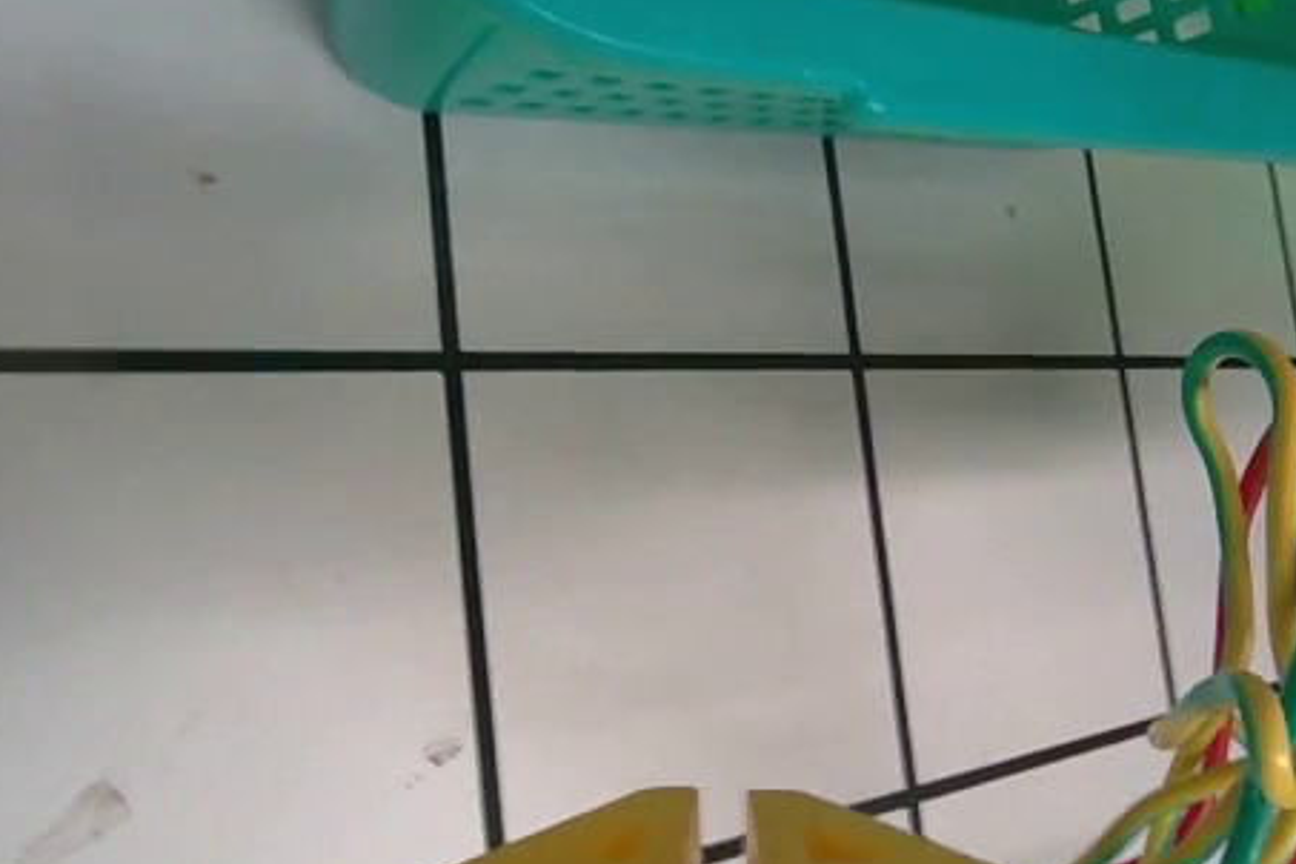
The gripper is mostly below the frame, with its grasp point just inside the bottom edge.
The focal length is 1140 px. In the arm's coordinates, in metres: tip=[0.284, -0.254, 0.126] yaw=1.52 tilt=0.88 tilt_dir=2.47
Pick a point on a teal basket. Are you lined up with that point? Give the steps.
Teal basket: at (942, 10)
Spot straight below the gripper: (314, 760)
Gap right in the picture ~ 0.038 m
Gap up in the picture ~ 0.094 m
Picture right, in the arm's axes = (cos(yaw), sin(yaw)) = (cos(1.52), sin(1.52)) = (0.051, 0.999)
Picture up, in the arm's axes = (-sin(yaw), cos(yaw)) = (-0.999, 0.051)
Move = gap right * picture right + gap up * picture up = 0.038 * (0.051, 0.999) + 0.094 * (-0.999, 0.051) = (-0.092, 0.043) m
Goal = tip + move = (0.284, -0.254) + (-0.092, 0.043) = (0.192, -0.211) m
Distance to move = sqrt((-0.092)**2 + 0.043**2) = 0.102 m
Lined up (within 0.02 m)? 0.102 >= 0.02, so no
